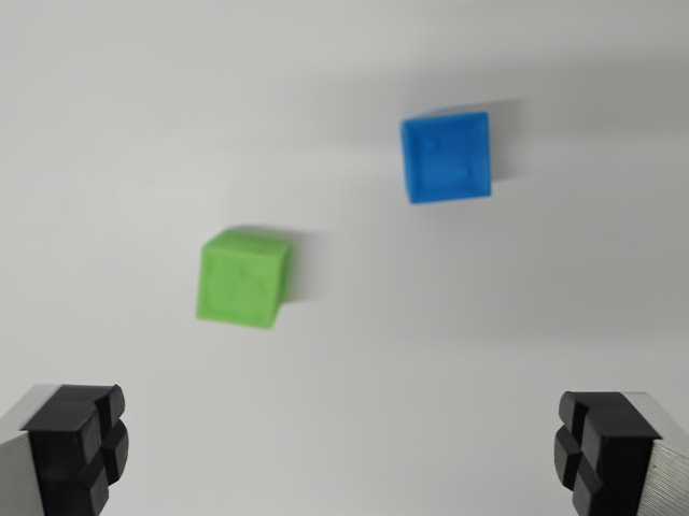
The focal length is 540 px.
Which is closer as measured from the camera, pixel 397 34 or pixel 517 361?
pixel 397 34

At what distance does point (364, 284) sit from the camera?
0.429 m

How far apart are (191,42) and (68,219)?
0.547 feet

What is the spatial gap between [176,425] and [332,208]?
230mm

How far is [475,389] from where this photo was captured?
0.447 metres

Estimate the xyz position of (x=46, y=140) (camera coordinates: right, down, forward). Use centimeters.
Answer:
(-23.0, -9.0, 41.3)

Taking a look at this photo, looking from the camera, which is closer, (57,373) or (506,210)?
(506,210)

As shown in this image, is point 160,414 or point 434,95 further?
point 160,414

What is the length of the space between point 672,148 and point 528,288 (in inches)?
5.67

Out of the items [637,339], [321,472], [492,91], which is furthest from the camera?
[321,472]

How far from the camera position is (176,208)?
16.56 inches

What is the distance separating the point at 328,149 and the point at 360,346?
0.159m

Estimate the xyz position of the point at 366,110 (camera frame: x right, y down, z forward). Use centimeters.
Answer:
(1.0, -11.0, 40.1)

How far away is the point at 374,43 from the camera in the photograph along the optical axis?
39.1cm

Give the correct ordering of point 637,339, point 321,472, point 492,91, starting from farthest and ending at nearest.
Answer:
point 321,472, point 637,339, point 492,91

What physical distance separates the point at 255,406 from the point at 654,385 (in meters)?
0.324

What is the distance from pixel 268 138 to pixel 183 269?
0.124 metres

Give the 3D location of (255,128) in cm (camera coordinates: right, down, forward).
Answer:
(-7.2, -9.7, 40.5)

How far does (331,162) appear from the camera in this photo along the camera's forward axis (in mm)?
409

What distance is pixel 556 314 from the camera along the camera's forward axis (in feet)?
1.412

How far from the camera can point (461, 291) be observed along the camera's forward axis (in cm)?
42.8

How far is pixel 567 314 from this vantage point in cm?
43.0

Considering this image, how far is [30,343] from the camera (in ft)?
1.486
